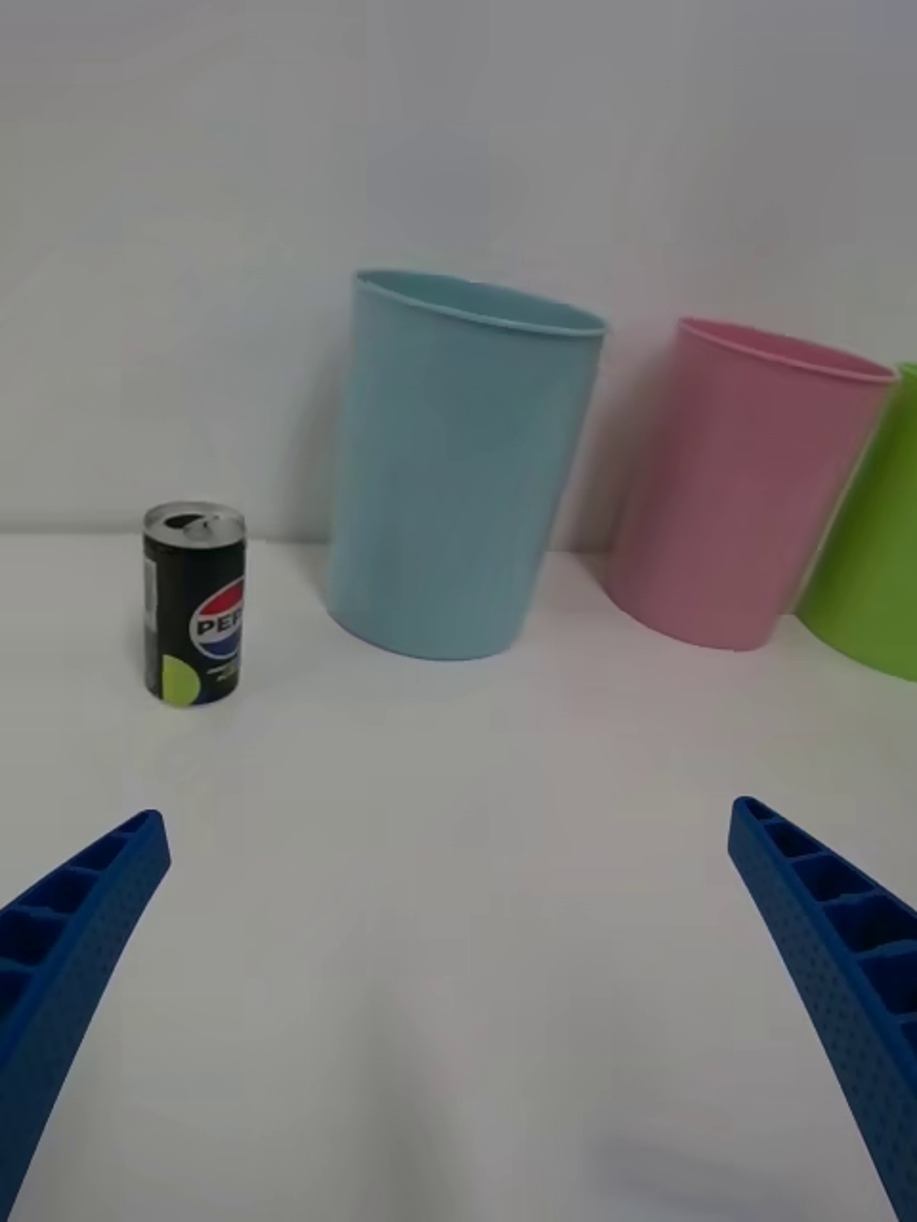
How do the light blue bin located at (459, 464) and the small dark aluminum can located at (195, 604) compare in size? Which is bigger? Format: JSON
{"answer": "light blue bin"}

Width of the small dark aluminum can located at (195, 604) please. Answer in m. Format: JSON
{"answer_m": 0.050}

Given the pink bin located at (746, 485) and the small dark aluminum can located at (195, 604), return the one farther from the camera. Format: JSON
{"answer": "pink bin"}

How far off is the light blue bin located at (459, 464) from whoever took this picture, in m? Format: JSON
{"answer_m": 0.437}

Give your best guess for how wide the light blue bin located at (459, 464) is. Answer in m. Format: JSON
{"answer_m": 0.148}

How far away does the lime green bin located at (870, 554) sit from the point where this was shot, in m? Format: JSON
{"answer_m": 0.606}

